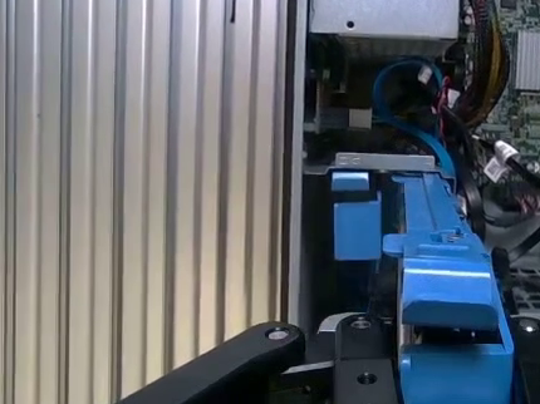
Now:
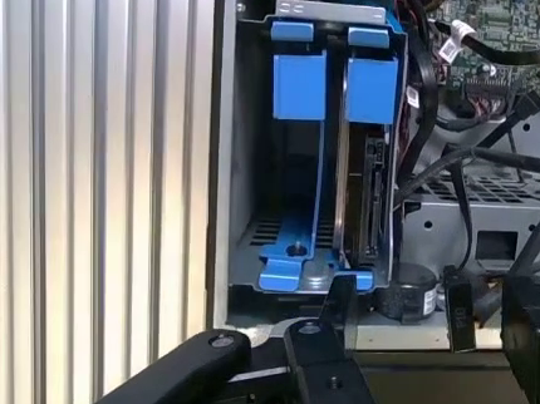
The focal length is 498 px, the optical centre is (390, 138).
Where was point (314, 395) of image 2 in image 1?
on the gripper
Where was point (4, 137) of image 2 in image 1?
[88, 242]
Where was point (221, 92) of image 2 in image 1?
[289, 243]
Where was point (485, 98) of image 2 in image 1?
[530, 194]
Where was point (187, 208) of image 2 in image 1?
[249, 304]
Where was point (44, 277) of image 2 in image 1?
[120, 371]
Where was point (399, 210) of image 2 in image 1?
hidden
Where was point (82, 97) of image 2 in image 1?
[155, 204]
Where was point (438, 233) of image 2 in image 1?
hidden
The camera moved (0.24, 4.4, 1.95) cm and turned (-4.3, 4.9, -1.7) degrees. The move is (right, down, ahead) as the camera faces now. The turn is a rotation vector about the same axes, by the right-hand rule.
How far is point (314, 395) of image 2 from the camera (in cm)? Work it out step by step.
In image 1: it moves with the camera, so can't triangulate
Estimated depth ≈ 8.4 cm
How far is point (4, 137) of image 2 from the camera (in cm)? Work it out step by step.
In image 1: (88, 242)
Lens distortion: too large to triangulate
Estimated depth ≈ 33.1 cm
